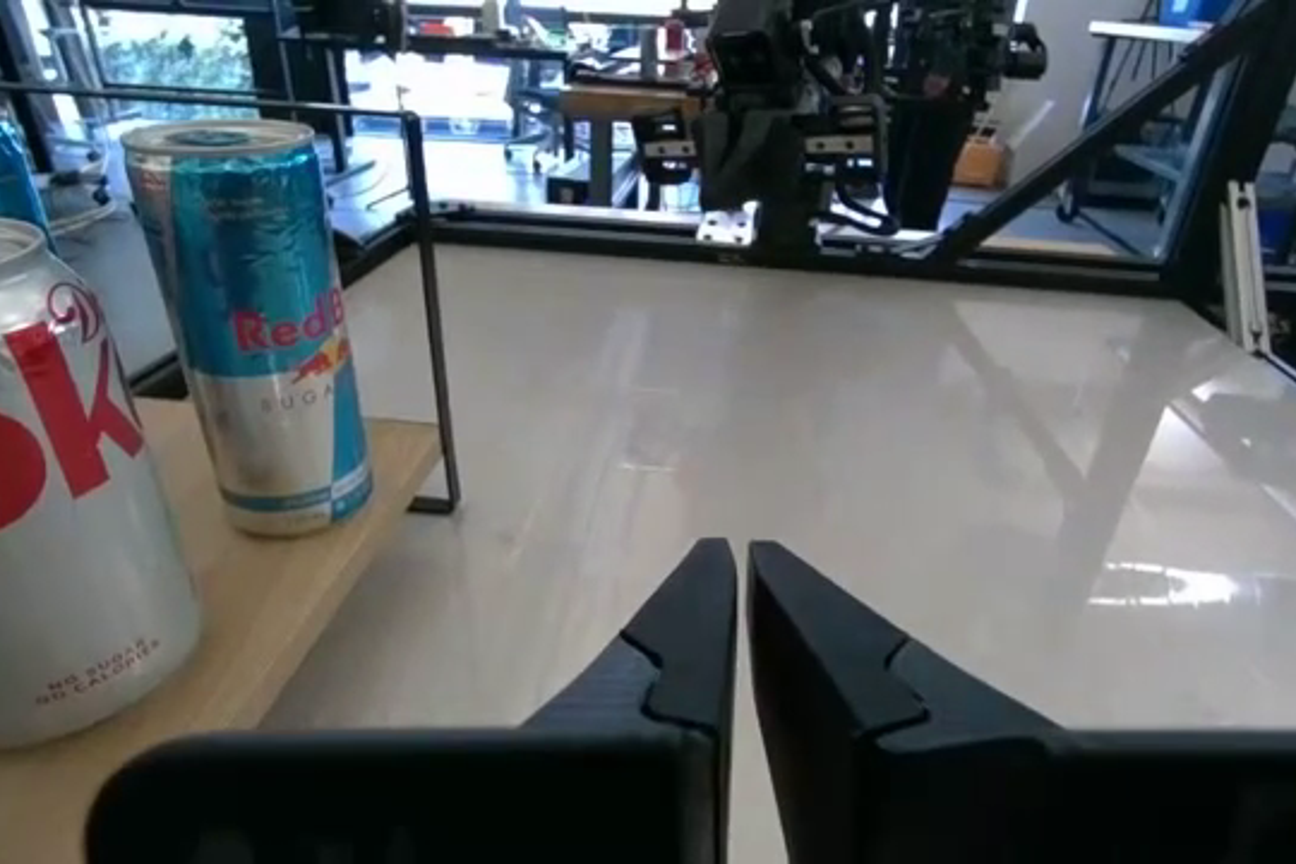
- If you number the objects in this photo along a horizontal line so that the silver Coke can at (13,469) gets a larger number than the blue Red Bull can at (267,325), do you start counting from the left or right?
- right
- Would taping a card over the right half of the image leave the silver Coke can at (13,469) mostly uncovered?
- yes
- To stretch a string straight from the camera to one object, which needs the shorter string, the silver Coke can at (13,469) or the blue Red Bull can at (267,325)?
- the silver Coke can
- With only the camera's flash as light, would the blue Red Bull can at (267,325) receive more flash light than the silver Coke can at (13,469)?
- no
